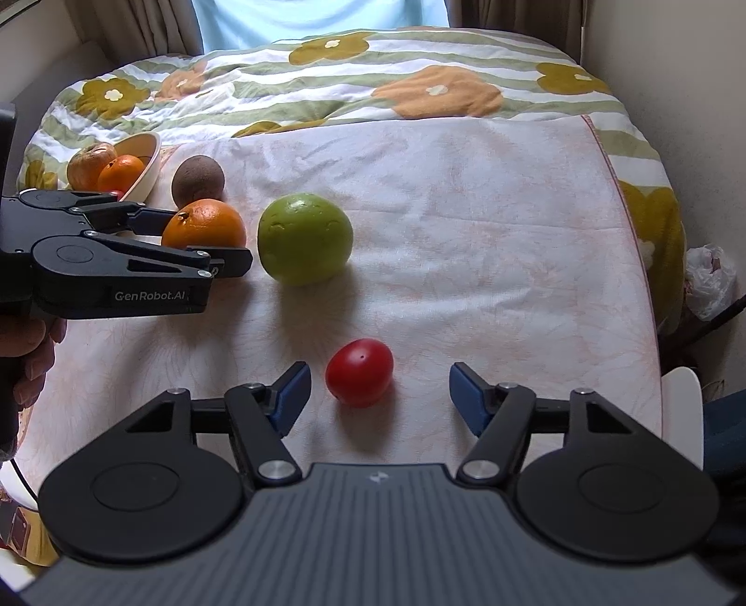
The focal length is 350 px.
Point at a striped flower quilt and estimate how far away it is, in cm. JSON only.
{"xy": [373, 89], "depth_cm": 71.7}
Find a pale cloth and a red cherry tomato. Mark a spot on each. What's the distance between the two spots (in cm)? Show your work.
Pale cloth: pixel (466, 233), depth: about 21.7 cm
Red cherry tomato: pixel (359, 371), depth: about 15.4 cm
Gap in the image plane: about 9.8 cm
Depth gap = 21.7 - 15.4 = 6.3 cm
Total distance = sqrt(gap in the image plane^2 + depth gap^2) = sqrt(9.8^2 + 6.3^2) = 11.7 cm
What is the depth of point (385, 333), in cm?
18.8
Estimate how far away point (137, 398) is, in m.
0.179
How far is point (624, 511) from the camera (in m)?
0.037
